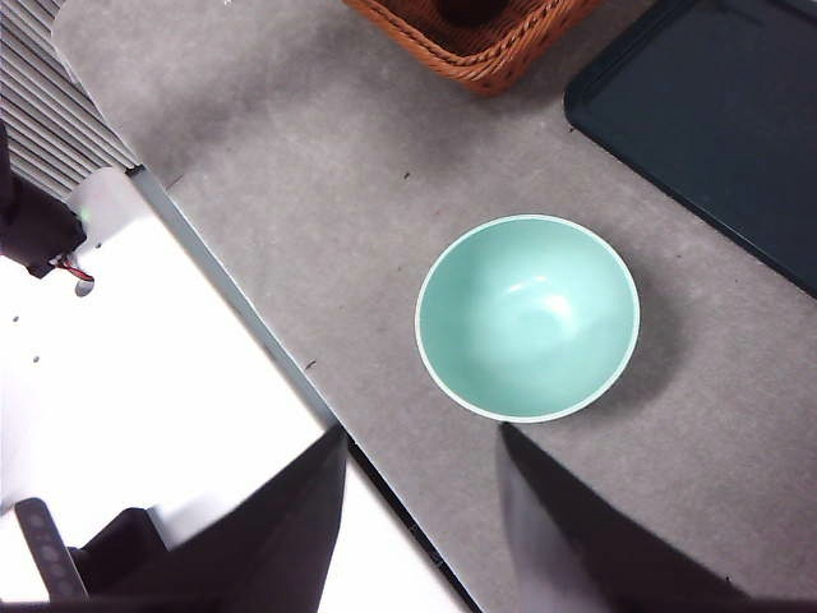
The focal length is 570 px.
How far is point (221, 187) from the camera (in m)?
0.483
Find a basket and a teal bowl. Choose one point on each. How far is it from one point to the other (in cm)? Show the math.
Basket: pixel (487, 56), depth ~ 37.2 cm
Teal bowl: pixel (526, 319), depth ~ 36.7 cm
Difference across the image ~ 17.1 cm
Depth difference = 37.2 - 36.7 = 0.5 cm
Distance = sqrt(difference across the image**2 + depth difference**2) = sqrt(17.1**2 + 0.5**2) = 17.1 cm
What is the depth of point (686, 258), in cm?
35.5
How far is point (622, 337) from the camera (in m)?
0.301
